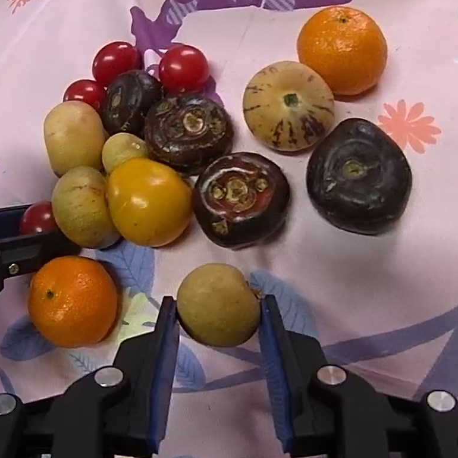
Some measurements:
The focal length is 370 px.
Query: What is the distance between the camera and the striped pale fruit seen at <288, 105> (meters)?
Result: 0.152 meters
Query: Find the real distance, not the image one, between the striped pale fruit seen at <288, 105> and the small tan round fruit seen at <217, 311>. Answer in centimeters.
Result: 9.2 centimeters
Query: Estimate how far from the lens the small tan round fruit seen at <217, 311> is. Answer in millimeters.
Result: 113 millimeters
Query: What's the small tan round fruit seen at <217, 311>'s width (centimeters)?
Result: 2.7 centimeters
